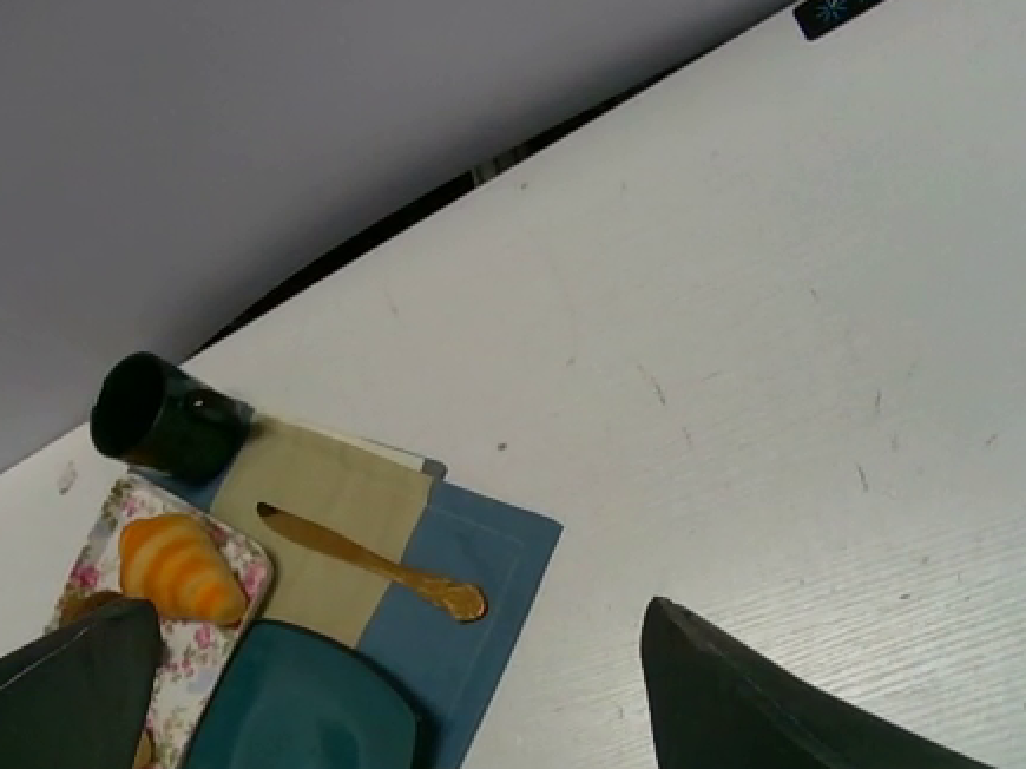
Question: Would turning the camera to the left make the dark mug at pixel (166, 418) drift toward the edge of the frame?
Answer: No.

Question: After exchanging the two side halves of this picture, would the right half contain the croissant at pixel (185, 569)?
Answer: Yes.

